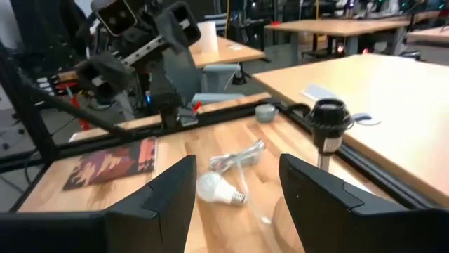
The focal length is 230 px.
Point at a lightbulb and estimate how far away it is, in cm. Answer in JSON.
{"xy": [215, 190], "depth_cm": 43.4}
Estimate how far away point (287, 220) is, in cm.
34.8
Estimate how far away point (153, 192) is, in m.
0.069
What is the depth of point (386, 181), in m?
0.416
